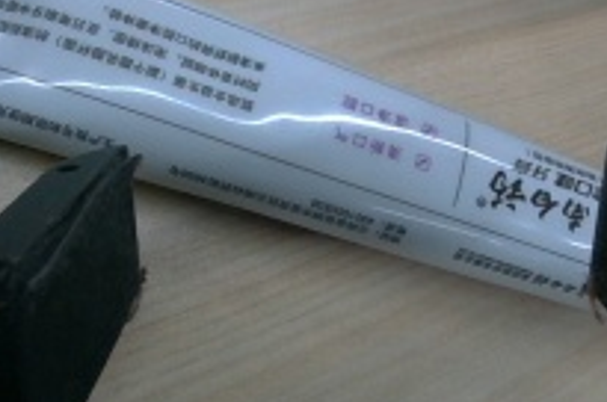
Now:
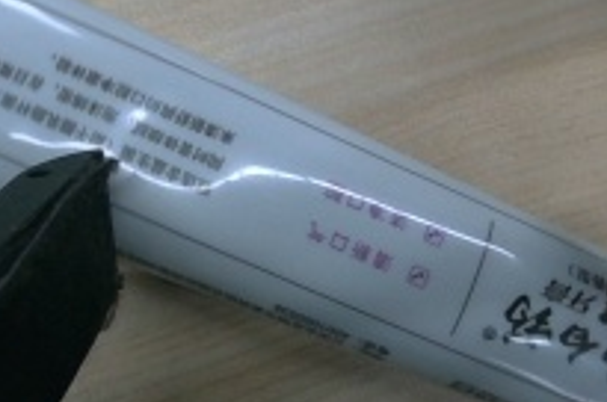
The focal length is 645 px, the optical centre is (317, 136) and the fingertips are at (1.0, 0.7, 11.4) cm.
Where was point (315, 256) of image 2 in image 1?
[341, 153]
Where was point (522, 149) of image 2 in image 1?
[471, 104]
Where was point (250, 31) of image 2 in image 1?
[259, 1]
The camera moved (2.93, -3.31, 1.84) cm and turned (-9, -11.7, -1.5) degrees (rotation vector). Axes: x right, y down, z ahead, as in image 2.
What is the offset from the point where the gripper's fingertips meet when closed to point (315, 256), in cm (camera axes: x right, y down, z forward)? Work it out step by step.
In image 1: (341, 153)
Lens distortion: small
Without the rotation = (341, 153) rotated by (9, 11.7, 1.5) degrees = (478, 52)
Shift in y = 52 - 256 = -204 px
Pixels from centre = 52 - 136 = -84 px
Depth = (focal length * move down - pixels from centre * move ahead) / shift = (645 * (-3.31) - (-84) * 1.84) / (-204) = (-2134.95 - (-154.56)) / (-204) = -1980.39 / (-204) = 9.7 cm
Right of the camera = (x - centre x) * depth / focal length = (315 - 317) * 9.7 / 645 = 0.0 cm
Down from the camera = (y - centre y) * depth / focal length = (256 - 136) * 9.7 / 645 = 1.8 cm
From the fingertips = (right, down, depth) - fingertips = (0.0, 1.8, 9.7) - (1.0, 0.7, 11.4) = (-1.0, 1.1, -1.7) cm
Between the fingers? yes
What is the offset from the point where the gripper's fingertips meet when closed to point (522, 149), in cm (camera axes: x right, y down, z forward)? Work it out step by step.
In image 1: (471, 104)
Lens distortion: small
Without the rotation = (471, 104) rotated by (9, 11.7, 1.5) degrees = (627, 0)
Shift in y = 0 - 149 = -149 px
Pixels from centre = 0 - 136 = -136 px
Depth = (focal length * move down - pixels from centre * move ahead) / shift = (645 * (-3.31) - (-136) * 1.84) / (-149) = (-2134.95 - (-250.24)) / (-149) = -1884.71 / (-149) = 12.6 cm
Right of the camera = (x - centre x) * depth / focal length = (522 - 317) * 12.6 / 645 = 4.0 cm
Down from the camera = (y - centre y) * depth / focal length = (149 - 136) * 12.6 / 645 = 0.3 cm
From the fingertips = (right, down, depth) - fingertips = (4.0, 0.3, 12.6) - (1.0, 0.7, 11.4) = (3.0, -0.4, 1.2) cm
Between the fingers? maybe
